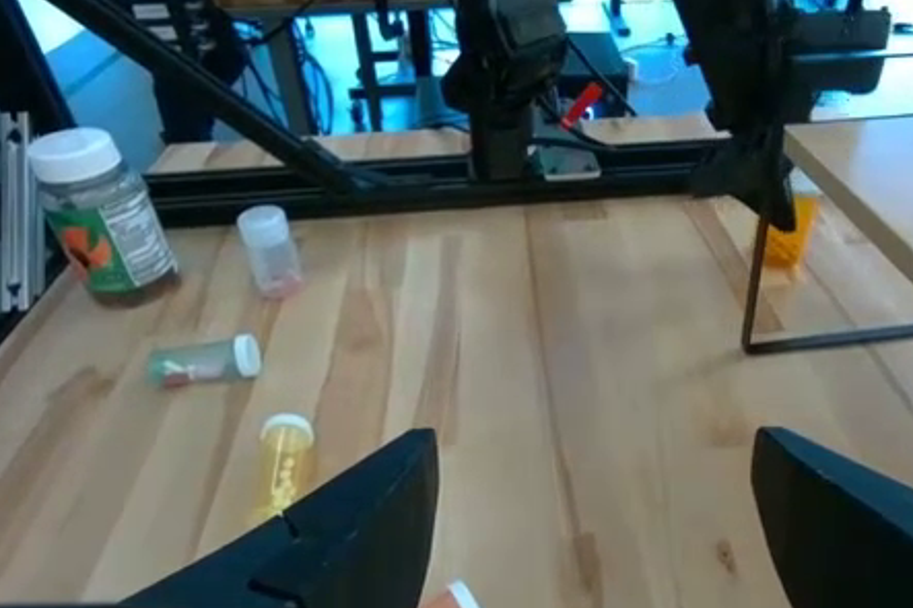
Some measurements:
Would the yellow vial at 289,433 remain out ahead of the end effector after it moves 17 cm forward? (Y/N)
Y
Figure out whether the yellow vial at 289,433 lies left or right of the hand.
Left
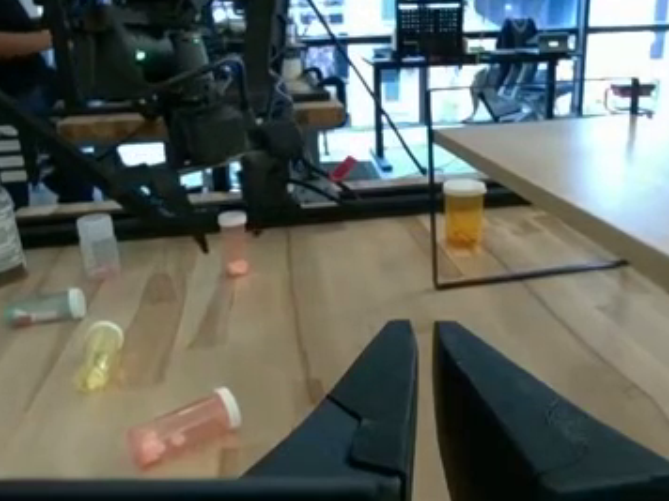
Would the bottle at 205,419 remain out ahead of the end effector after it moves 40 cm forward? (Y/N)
N
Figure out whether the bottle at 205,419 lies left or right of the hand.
Left
